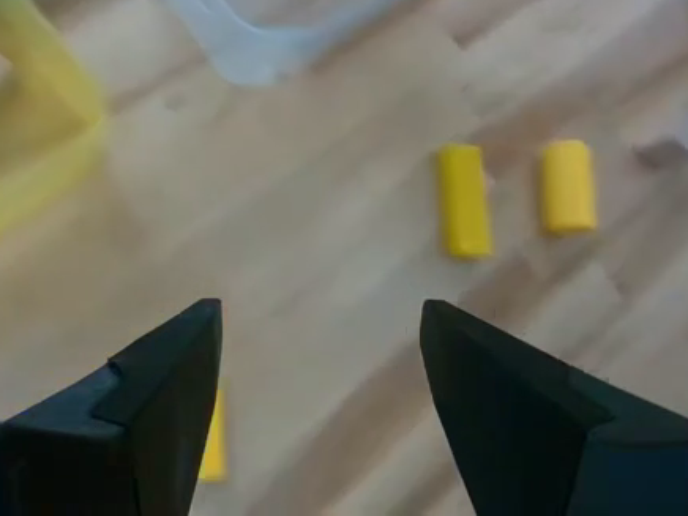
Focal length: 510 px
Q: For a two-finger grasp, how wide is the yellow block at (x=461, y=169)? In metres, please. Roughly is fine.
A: 0.03 metres
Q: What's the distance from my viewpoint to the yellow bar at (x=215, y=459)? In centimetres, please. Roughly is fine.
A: 28 centimetres
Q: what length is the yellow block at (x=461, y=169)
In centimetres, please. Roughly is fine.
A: 8 centimetres
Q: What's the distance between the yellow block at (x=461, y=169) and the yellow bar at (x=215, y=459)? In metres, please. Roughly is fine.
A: 0.24 metres
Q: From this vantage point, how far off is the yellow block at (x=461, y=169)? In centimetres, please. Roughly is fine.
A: 34 centimetres
